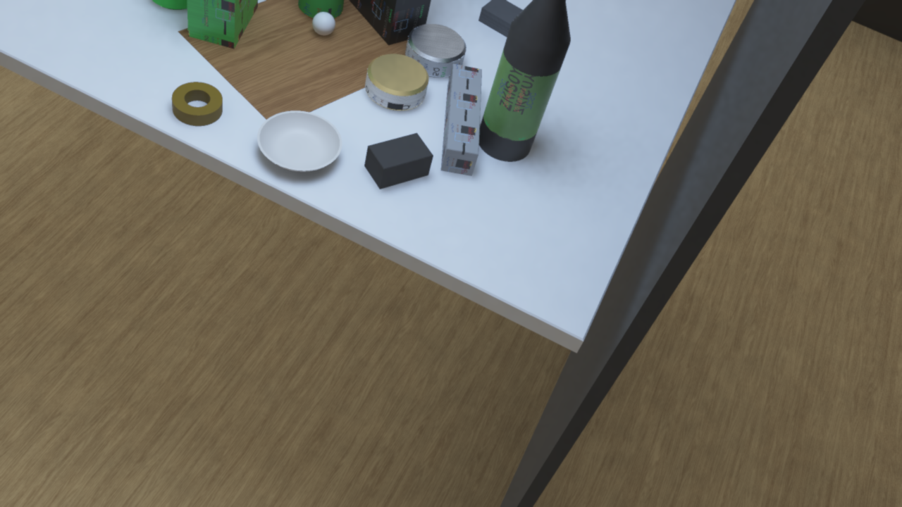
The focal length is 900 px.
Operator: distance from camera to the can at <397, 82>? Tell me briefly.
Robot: From the viewpoint of this photo, the can at <397, 82> is 1.22m away.
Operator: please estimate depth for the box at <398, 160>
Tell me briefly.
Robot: From the viewpoint of this photo, the box at <398, 160> is 1.12m away.
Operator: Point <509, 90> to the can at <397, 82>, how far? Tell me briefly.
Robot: A straight line from point <509, 90> to the can at <397, 82> would be 0.17m long.
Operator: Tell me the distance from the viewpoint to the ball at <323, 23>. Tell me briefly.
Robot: The ball at <323, 23> appears at a camera distance of 1.28m.
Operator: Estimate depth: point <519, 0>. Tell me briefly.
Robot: The camera is separated from point <519, 0> by 1.46m.
